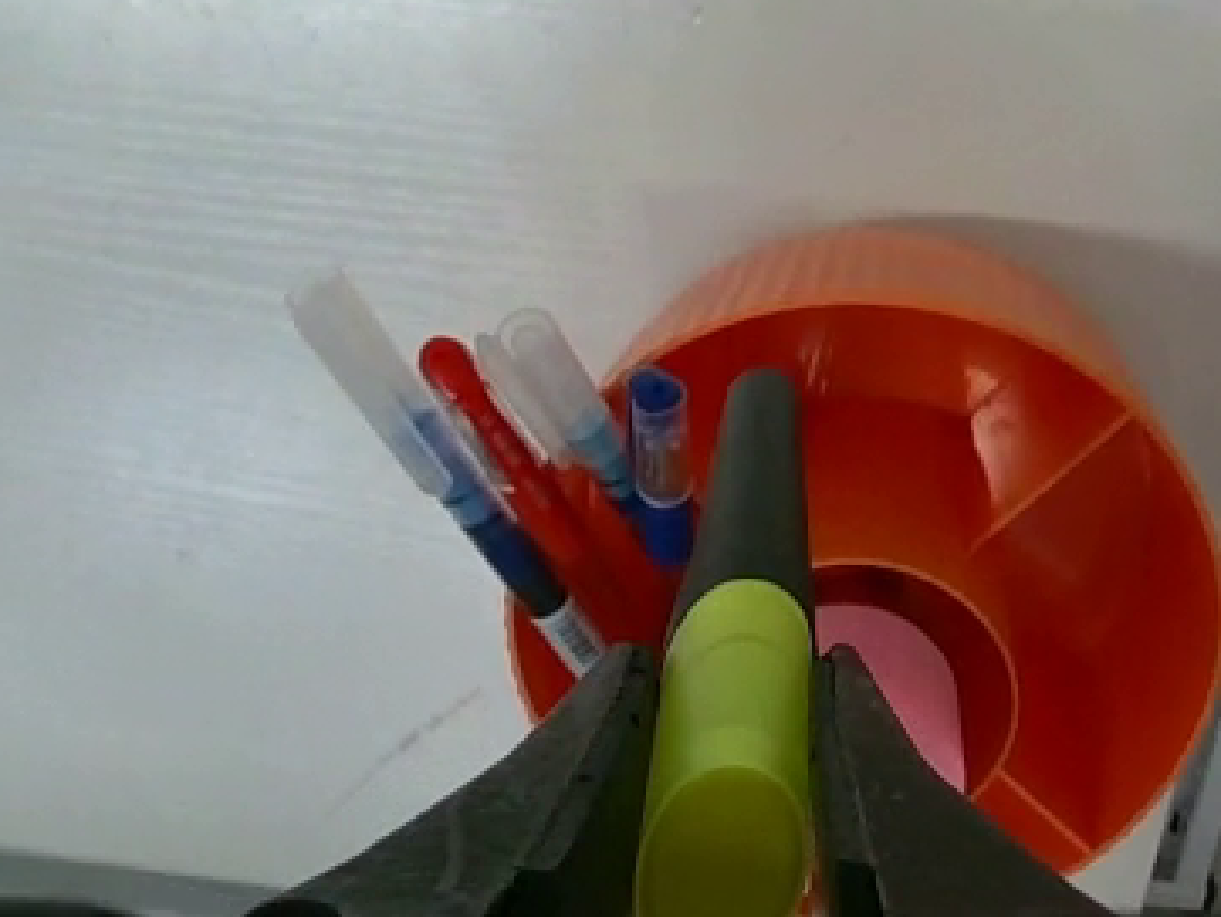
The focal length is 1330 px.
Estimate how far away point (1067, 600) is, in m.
0.34
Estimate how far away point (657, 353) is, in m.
0.25
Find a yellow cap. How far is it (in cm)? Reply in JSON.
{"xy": [759, 644], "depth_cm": 13.9}
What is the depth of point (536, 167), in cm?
33.6
